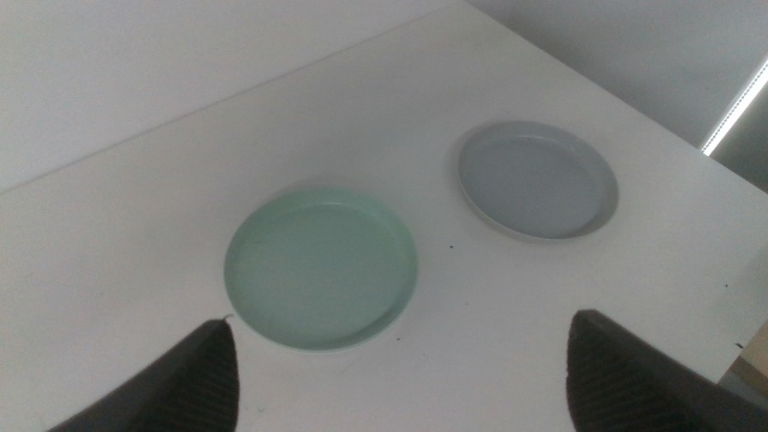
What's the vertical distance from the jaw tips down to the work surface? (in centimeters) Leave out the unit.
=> 35.6
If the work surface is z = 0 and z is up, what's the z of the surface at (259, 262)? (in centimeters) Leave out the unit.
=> 0.0
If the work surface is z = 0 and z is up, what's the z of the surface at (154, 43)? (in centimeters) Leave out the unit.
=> 11.5
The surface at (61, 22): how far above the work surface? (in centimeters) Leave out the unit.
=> 17.2
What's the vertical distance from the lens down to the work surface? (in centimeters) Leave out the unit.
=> 46.7
